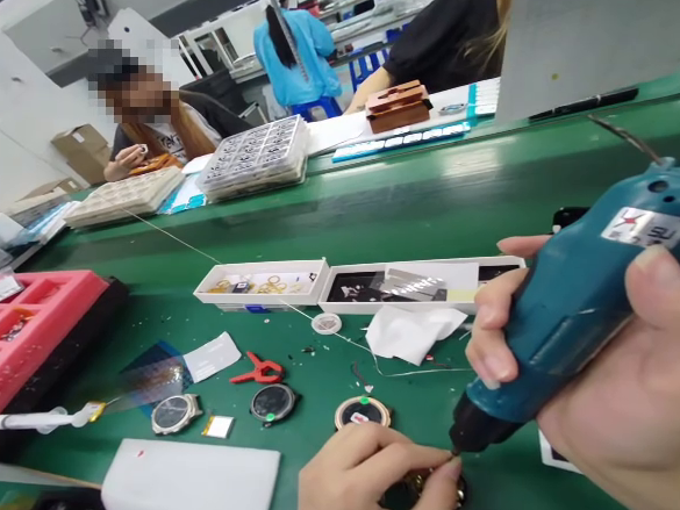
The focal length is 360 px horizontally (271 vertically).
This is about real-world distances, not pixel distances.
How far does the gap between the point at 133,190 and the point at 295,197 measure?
470 millimetres

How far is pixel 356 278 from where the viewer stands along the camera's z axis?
0.456m

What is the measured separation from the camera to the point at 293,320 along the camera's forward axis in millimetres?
428

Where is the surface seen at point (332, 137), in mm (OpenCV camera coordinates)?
(-24, -371, 910)

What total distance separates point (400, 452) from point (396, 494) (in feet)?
0.209

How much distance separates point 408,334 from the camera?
1.172 feet

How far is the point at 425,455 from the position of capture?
0.729 ft

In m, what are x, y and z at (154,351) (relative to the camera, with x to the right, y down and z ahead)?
(-0.247, 0.171, 0.441)

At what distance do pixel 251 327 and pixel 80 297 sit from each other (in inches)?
8.92

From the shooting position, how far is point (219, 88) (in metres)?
2.335

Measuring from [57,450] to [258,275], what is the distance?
0.355 m

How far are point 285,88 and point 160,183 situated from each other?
1.864 metres

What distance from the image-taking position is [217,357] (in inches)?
15.76

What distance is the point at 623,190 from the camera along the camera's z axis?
15.7 centimetres

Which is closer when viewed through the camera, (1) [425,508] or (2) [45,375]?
(1) [425,508]

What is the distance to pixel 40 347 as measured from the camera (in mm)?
364

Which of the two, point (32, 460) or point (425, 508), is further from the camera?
point (32, 460)

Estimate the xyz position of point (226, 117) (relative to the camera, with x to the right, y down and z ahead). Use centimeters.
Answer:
(-37.5, -59.1, 118.5)

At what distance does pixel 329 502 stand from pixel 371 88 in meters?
1.157

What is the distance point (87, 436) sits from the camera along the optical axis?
347mm
